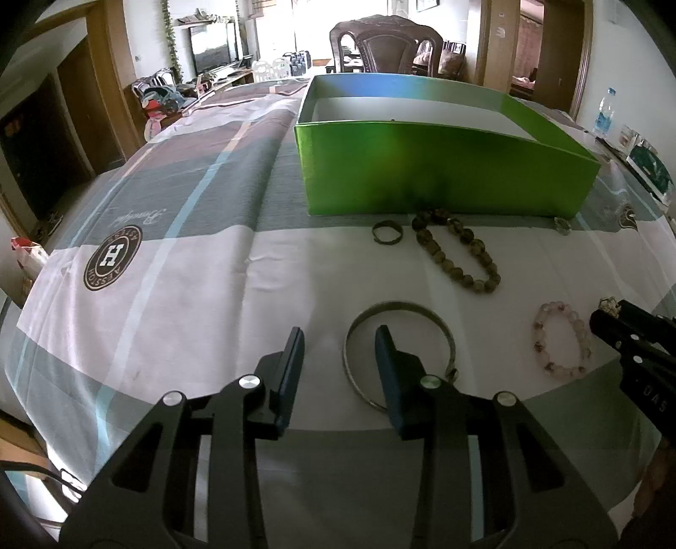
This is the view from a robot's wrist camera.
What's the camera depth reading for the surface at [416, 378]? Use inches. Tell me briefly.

About 3.1 inches from the camera.

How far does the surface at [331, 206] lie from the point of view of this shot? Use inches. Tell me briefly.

7.3 inches or so.

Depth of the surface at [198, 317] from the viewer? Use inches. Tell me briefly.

5.6 inches or so.

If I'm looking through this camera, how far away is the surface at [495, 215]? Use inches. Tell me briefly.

Estimated at 7.5 inches.

